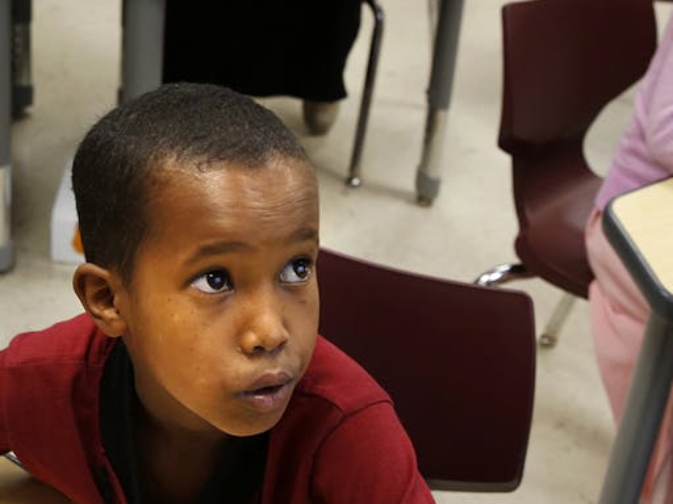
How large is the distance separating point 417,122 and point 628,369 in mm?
1853

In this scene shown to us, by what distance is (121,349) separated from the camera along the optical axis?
1.25 metres

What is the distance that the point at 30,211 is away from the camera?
326 cm

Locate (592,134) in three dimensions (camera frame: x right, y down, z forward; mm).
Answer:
(661, -310, 3881)

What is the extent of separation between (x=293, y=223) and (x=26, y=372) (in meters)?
0.31

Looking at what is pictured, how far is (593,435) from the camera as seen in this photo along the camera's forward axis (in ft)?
9.06

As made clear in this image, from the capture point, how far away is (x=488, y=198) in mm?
3555

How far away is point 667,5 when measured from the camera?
4521 millimetres

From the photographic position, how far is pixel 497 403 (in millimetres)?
1687

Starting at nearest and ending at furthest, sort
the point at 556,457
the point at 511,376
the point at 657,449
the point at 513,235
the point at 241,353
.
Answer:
1. the point at 241,353
2. the point at 511,376
3. the point at 657,449
4. the point at 556,457
5. the point at 513,235

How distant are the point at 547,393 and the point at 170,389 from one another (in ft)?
5.96

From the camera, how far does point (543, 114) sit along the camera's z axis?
8.24ft

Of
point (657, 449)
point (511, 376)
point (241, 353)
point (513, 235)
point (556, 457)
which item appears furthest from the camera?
point (513, 235)

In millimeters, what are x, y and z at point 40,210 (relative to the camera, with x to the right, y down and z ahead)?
(-696, -98, 3272)

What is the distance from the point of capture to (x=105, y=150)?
116cm

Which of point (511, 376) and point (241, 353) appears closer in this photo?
point (241, 353)

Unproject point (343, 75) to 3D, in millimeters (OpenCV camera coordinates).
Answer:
(15, -454, 3676)

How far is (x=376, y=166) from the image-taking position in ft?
12.0

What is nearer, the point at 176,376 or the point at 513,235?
the point at 176,376

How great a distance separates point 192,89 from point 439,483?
684 mm

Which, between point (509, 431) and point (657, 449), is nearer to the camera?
point (509, 431)

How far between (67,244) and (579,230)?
1.12m

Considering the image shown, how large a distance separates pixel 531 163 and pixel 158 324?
5.16 ft
